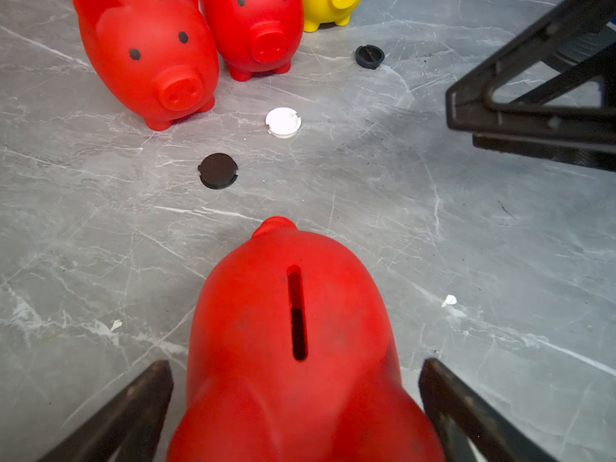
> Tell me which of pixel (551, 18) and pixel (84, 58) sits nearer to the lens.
pixel (551, 18)
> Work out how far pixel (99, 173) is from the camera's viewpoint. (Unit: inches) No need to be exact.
9
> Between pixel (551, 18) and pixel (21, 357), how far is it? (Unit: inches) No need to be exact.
12
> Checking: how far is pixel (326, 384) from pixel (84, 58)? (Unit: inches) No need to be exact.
16
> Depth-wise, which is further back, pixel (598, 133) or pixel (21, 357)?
pixel (21, 357)
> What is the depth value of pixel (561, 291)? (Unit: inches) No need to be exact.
9
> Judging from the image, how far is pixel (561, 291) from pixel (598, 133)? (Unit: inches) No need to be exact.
8
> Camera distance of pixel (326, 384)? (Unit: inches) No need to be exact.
3
